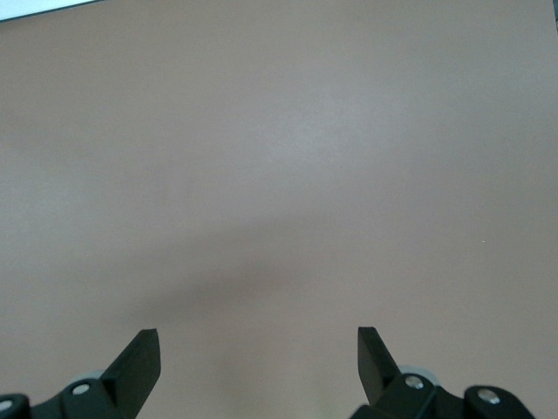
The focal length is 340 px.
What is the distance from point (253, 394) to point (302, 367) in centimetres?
11.7

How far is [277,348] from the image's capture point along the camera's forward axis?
0.682m

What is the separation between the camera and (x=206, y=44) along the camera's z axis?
0.633 m

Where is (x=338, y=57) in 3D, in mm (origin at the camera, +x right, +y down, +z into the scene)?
(108, -290, 634)

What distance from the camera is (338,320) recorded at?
26.55 inches

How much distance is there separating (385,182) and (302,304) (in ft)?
0.947

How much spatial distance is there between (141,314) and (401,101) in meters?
0.659

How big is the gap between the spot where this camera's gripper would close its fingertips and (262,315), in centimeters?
53.4

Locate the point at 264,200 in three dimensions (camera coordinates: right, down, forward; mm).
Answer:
(-32, -20, 656)

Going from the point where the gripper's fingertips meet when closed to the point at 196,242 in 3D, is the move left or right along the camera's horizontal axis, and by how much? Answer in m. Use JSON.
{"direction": "left", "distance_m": 0.155}

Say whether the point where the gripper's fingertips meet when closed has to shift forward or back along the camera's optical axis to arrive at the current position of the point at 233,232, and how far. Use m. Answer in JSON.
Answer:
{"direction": "forward", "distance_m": 0.488}

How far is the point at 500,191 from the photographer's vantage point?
65.1 centimetres

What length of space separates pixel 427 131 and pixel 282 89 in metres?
0.288

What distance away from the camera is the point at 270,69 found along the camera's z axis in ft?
2.089

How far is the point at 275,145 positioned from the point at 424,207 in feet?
1.028

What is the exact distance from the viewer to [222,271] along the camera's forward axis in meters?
0.669

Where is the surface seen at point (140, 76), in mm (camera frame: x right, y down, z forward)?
(-267, -256, 638)

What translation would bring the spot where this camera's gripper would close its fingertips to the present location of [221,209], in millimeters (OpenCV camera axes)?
(-105, -63, 487)

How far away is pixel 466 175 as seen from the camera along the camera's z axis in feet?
2.130

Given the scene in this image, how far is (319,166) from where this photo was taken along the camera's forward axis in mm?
651

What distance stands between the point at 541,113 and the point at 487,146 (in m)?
0.116

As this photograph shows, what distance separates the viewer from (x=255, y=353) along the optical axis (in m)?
0.682
